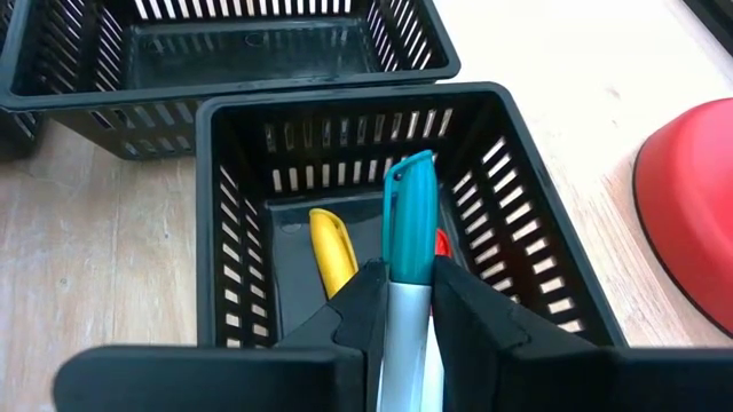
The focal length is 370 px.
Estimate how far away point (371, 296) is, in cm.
7.8
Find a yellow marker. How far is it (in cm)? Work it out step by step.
Location: (330, 254)
Edge pixels: (314, 256), (352, 244)
Span in the image = √((352 - 314)² + (256 - 244)²) = 40 px
True span ≈ 1.6 cm
Depth = focal length · true span / span in the image = 370 · 1.6 / 40 = 14.8 cm
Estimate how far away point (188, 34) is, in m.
0.197
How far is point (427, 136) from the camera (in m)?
0.152
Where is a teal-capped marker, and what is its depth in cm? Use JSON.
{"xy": [408, 247], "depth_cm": 9.9}
